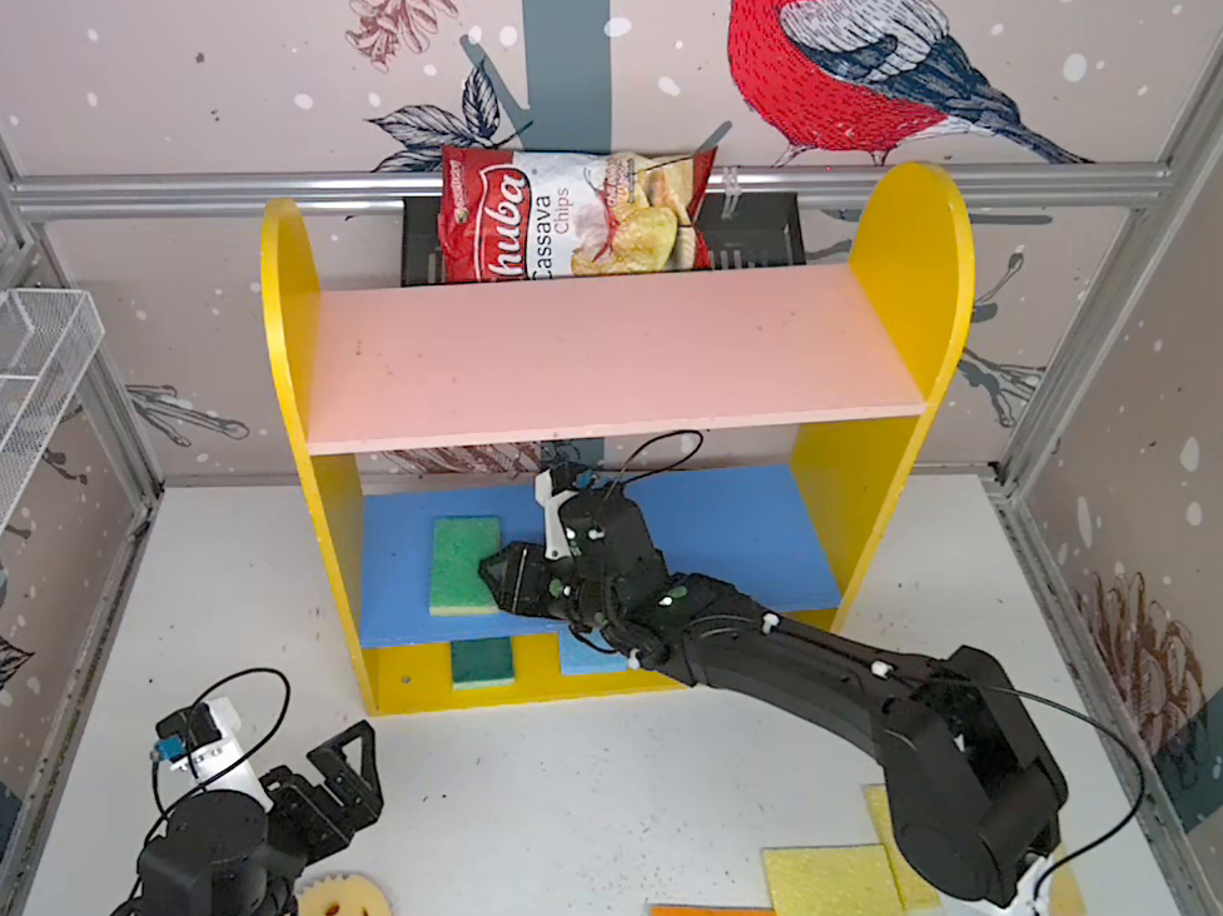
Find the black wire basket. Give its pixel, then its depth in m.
(747, 227), 0.950 m
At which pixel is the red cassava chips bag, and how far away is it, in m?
(508, 217), 0.883 m
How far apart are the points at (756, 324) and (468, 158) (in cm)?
33.4
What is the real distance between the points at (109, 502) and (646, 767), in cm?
77.6
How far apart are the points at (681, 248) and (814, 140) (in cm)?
20.0
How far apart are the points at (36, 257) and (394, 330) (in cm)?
47.2
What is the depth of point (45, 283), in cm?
100.1
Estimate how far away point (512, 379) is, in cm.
74.0
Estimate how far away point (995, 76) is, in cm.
89.3
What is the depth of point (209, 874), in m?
0.52
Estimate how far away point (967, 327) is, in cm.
67.5
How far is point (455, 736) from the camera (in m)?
0.99
